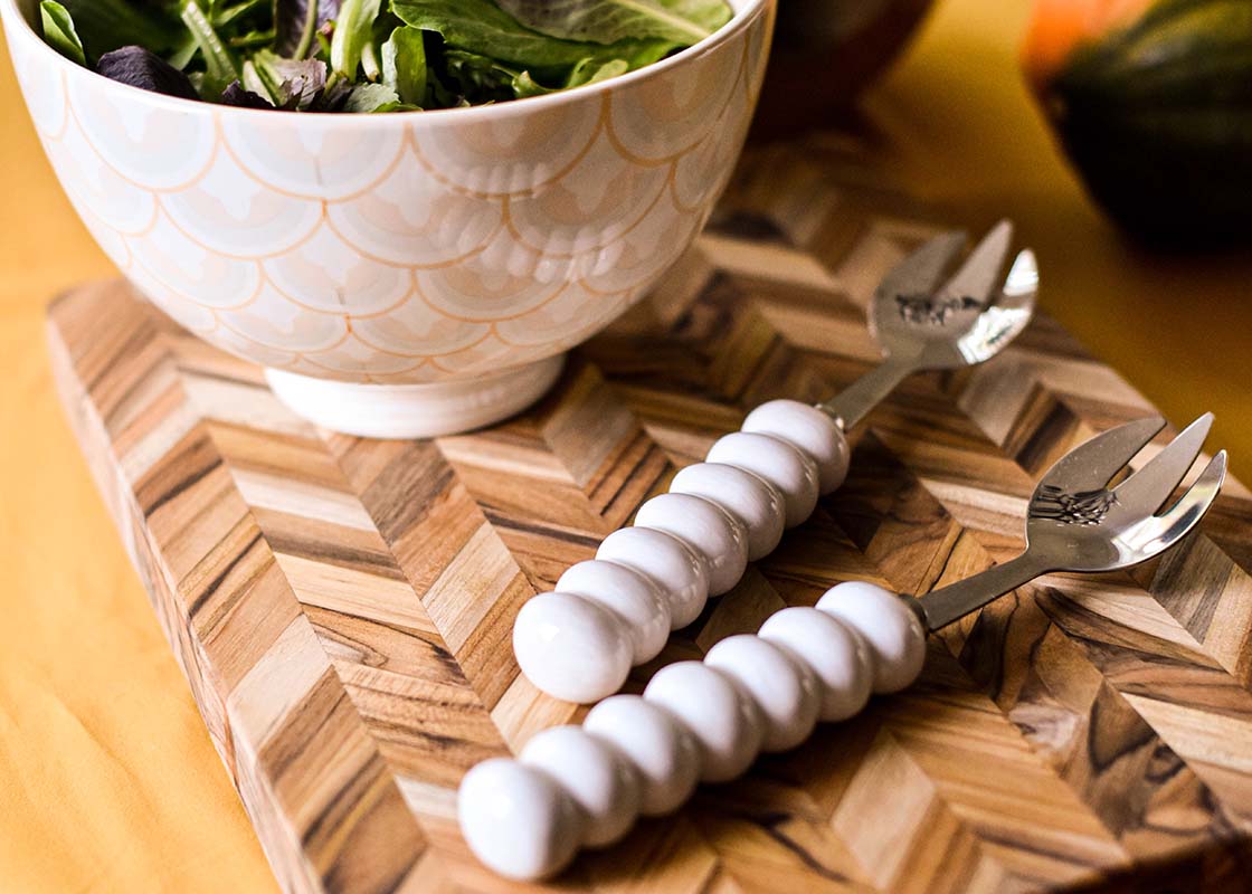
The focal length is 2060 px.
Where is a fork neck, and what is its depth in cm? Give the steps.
Pixel: (978, 590)
Edge pixels: (923, 616), (1041, 560)
Size in pixels = sqrt((1041 - 923)^2 + (616 - 560)^2) = 131 px
Physical size ≈ 3.2 cm
Distance = focal length * physical size / size in pixels = 2060 * 3.2 / 131 = 50.3 cm
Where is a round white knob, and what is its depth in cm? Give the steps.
Pixel: (518, 819)
Edge pixels: (465, 776), (567, 862)
Size in pixels = sqrt((567 - 465)^2 + (862 - 776)^2) = 133 px
Physical size ≈ 2.9 cm
Distance = focal length * physical size / size in pixels = 2060 * 2.9 / 133 = 44.9 cm
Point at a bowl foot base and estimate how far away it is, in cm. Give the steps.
Pixel: (416, 402)
Edge pixels: (283, 402), (551, 384)
Size in pixels = sqrt((551 - 283)^2 + (402 - 384)^2) = 269 px
Physical size ≈ 7.5 cm
Distance = focal length * physical size / size in pixels = 2060 * 7.5 / 269 = 57.4 cm
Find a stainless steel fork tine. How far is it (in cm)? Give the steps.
Pixel: (1101, 456)
Edge pixels: (1041, 484), (1164, 419)
Size in pixels = sqrt((1164 - 1041)^2 + (484 - 419)^2) = 139 px
Physical size ≈ 3.6 cm
Distance = focal length * physical size / size in pixels = 2060 * 3.6 / 139 = 53.4 cm
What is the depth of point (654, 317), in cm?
64.3
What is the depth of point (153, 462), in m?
0.578
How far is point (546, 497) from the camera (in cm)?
56.0
